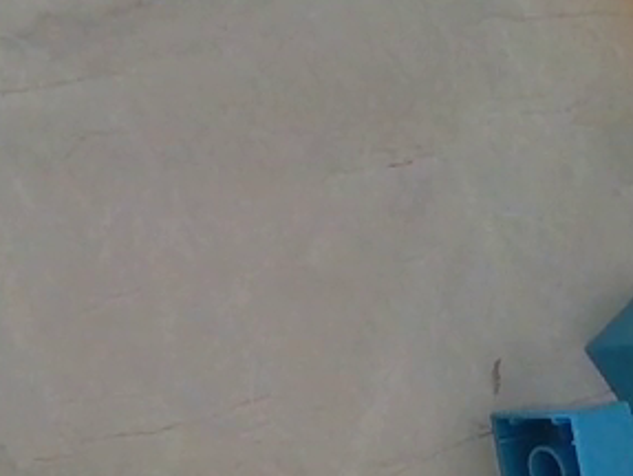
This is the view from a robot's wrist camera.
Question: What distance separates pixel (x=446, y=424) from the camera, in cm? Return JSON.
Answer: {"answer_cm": 24.7}

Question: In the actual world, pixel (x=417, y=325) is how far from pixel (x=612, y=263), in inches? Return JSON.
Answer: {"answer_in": 3.0}

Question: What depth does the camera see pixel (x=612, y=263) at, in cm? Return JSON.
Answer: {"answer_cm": 28.8}

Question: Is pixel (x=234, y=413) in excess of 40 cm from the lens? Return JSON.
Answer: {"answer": false}

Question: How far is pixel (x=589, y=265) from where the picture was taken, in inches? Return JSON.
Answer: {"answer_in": 11.2}

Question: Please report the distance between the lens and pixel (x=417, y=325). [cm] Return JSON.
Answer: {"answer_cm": 25.0}

